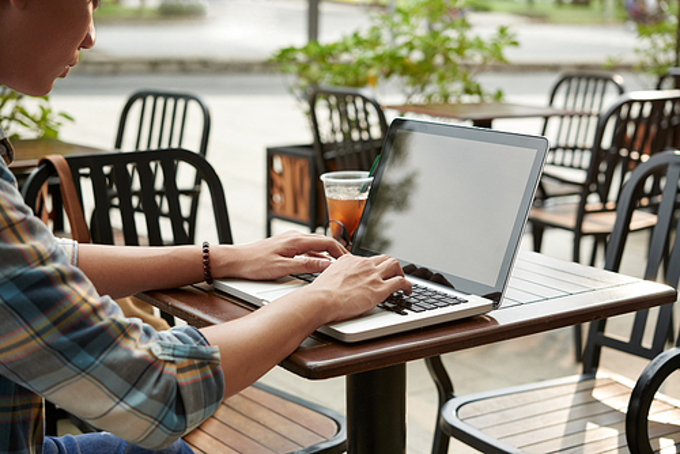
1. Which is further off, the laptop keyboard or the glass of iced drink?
The glass of iced drink.
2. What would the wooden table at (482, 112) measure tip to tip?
0.60 meters.
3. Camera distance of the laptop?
1.76 meters.
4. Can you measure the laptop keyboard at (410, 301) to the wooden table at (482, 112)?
2.22 meters.
